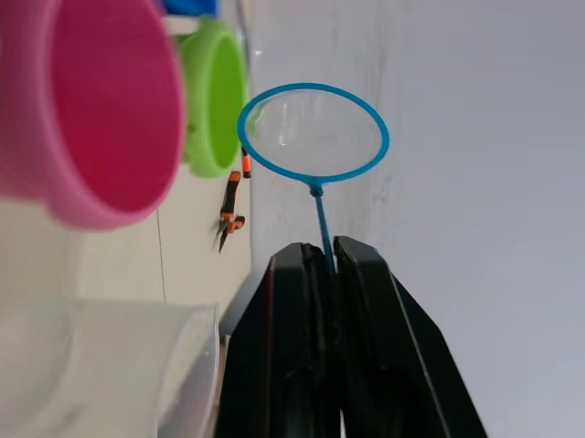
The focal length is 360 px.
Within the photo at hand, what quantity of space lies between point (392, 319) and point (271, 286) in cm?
2.3

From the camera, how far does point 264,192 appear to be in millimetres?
690

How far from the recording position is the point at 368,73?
61.6 cm

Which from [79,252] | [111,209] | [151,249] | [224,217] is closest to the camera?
[111,209]

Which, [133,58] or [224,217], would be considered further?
[224,217]

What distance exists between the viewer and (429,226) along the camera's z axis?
675mm

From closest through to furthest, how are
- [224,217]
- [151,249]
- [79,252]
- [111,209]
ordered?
[111,209]
[79,252]
[151,249]
[224,217]

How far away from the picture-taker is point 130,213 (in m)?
0.173

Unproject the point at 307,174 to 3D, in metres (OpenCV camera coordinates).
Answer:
(0.007, -0.020, 0.166)

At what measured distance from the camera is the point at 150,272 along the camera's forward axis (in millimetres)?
356

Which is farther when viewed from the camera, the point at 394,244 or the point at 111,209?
the point at 394,244

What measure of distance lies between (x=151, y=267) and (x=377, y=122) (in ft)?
0.878

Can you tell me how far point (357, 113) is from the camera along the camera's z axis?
0.198m

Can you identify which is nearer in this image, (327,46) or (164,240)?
(164,240)

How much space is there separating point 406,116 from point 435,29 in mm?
140

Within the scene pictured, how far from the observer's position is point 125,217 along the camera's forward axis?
0.169 meters

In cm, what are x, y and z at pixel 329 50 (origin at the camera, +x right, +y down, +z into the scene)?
(6.5, -28.8, 61.5)

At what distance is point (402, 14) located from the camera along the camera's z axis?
577 millimetres

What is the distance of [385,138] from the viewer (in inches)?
7.22

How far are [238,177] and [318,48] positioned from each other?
27.0cm

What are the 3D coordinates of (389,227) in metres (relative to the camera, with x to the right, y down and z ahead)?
(0.191, 0.019, 0.700)

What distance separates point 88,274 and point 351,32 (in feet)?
1.800

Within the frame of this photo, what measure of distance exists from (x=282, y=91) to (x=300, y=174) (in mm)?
51
